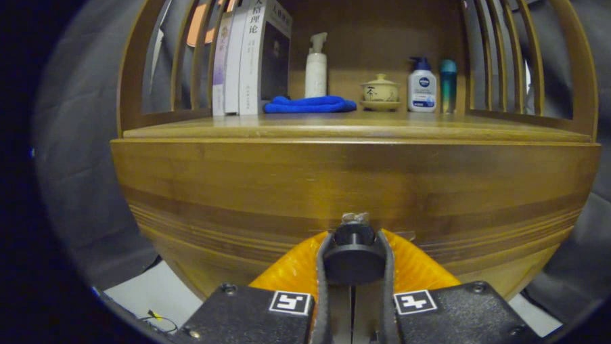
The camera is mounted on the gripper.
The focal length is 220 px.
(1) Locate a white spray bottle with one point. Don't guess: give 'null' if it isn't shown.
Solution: (316,67)
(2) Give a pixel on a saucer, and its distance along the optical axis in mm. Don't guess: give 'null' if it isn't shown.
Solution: (380,106), 366 millimeters
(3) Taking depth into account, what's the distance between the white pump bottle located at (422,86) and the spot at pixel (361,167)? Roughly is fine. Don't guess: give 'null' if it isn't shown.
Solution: Roughly 367 millimeters.
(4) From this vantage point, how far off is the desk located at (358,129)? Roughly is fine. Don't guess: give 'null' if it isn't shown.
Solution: Roughly 120 millimeters.
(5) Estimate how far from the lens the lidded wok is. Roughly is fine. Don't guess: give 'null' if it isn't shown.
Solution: null
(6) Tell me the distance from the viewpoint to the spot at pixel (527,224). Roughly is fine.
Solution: The spot at pixel (527,224) sits about 104 millimeters away.
